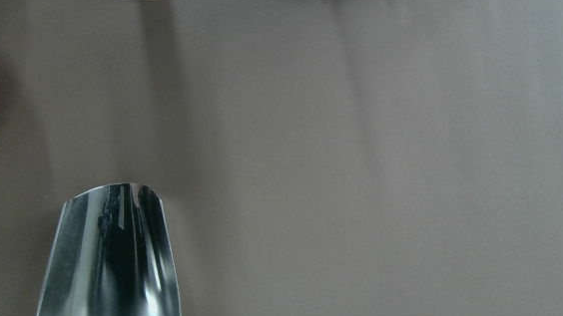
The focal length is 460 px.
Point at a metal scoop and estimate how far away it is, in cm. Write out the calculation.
Pixel: (106, 302)
Opposite edges: (42, 287), (178, 287)
Size in pixels = 178 - 42 = 136 px
Actual size ≈ 9.1 cm
Distance = focal length × actual size / size in pixels = 460 × 9.1 / 136 = 30.8 cm
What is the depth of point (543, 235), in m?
0.36
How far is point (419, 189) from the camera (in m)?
0.36
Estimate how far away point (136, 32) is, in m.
0.36
